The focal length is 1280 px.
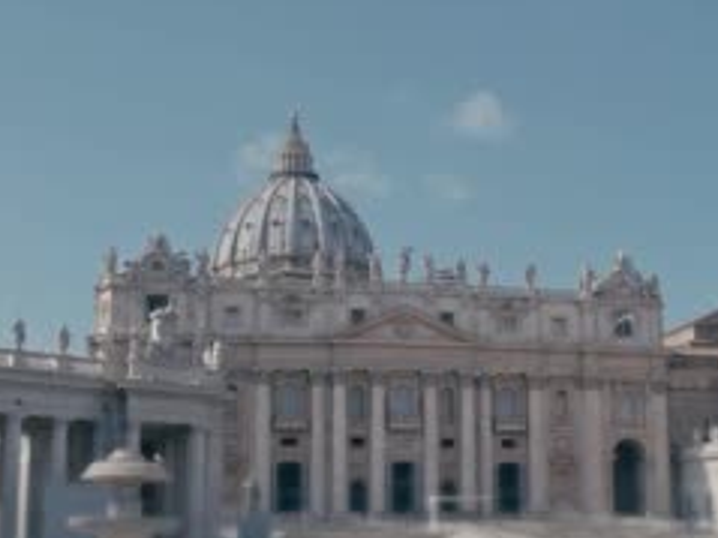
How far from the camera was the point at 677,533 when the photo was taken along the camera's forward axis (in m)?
45.3

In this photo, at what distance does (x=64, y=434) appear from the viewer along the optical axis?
164 feet

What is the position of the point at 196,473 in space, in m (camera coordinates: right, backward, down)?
(-6.68, -52.67, 8.42)

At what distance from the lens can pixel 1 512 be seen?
157ft

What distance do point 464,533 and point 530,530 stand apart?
242 inches

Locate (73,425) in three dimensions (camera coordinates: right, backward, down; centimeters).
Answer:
(-1136, -5106, 623)

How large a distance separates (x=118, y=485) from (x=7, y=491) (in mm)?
17000

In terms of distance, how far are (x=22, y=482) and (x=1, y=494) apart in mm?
4815

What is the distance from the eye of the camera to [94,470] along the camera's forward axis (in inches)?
1229

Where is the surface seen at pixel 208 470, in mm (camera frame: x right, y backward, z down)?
(-6309, -53753, 8472)

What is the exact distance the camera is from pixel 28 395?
48.6 meters

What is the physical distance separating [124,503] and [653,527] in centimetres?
2641

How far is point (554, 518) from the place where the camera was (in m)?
65.7

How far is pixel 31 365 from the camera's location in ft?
164

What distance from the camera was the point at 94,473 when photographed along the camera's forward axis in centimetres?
3104

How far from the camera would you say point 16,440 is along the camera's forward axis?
159 feet
